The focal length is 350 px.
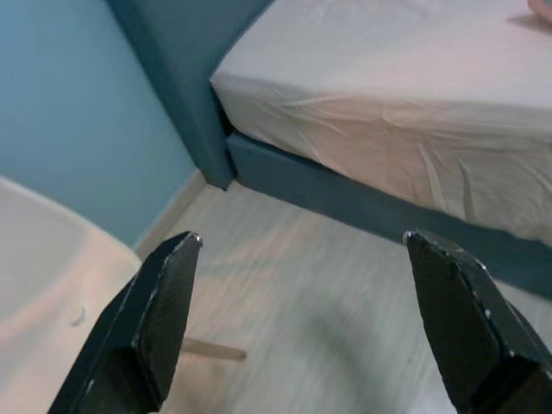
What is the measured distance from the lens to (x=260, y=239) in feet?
3.177

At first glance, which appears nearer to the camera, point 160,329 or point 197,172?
point 160,329

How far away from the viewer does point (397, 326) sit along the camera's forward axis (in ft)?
2.569

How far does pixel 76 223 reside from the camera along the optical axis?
0.508 m

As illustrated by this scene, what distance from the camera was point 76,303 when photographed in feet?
1.568

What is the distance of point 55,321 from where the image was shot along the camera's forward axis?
0.468 m

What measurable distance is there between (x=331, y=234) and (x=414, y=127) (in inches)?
15.92

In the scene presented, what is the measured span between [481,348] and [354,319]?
0.785 m

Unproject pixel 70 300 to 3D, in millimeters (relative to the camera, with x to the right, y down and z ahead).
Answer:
(-286, 128, 481)

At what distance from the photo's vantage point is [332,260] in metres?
0.891

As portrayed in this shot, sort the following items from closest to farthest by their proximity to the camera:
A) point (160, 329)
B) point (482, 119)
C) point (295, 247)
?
point (160, 329) < point (482, 119) < point (295, 247)

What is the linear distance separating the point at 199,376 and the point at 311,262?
376 millimetres

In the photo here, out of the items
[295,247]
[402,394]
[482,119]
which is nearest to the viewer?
[482,119]

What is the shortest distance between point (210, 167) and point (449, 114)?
650mm

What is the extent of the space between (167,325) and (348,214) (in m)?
0.833

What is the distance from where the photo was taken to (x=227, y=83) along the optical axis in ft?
2.669

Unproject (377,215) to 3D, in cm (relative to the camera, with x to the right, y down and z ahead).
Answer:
(22.8, 2.0, 82.9)

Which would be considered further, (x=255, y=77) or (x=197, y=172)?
(x=197, y=172)

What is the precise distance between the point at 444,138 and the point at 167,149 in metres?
0.666

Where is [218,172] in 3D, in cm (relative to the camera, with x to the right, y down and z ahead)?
(-17.5, -9.6, 101.0)

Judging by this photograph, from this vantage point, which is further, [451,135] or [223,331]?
[223,331]

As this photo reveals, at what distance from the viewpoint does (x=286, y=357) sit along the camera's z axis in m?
0.802

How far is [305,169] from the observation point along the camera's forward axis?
2.745 feet
